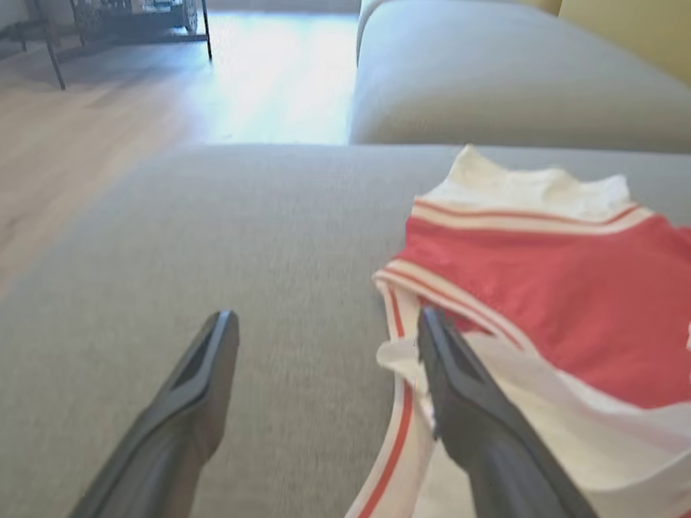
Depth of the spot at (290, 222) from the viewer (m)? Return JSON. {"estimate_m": 0.328}
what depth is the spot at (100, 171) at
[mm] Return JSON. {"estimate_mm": 1253}
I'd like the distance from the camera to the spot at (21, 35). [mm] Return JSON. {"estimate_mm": 2347}
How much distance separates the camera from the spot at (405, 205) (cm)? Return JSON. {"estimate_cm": 34.5}
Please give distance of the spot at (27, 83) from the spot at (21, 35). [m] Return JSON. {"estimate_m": 0.803}
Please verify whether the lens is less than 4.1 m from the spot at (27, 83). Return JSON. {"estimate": true}
